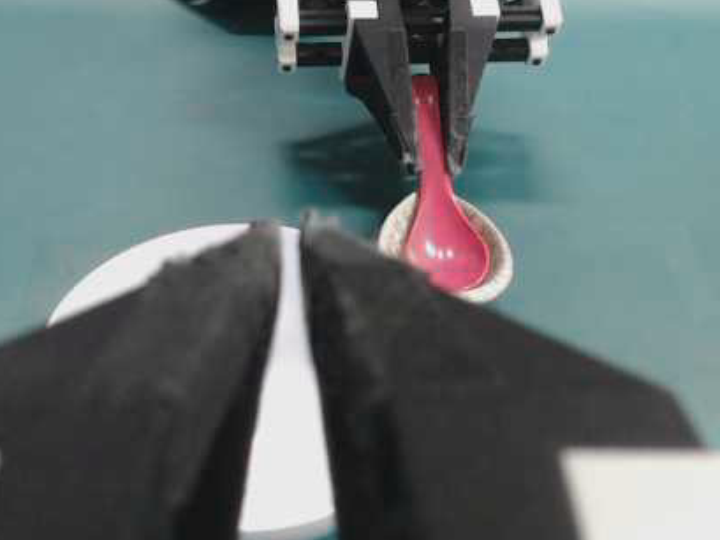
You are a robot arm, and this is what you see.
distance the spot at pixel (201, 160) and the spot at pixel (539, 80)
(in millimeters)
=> 205 mm
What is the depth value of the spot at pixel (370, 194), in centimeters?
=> 55.5 cm
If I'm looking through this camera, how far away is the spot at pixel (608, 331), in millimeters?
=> 486 mm
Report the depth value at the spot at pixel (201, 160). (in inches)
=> 22.3 in
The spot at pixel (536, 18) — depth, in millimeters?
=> 525 mm
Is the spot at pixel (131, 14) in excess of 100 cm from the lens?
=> nope
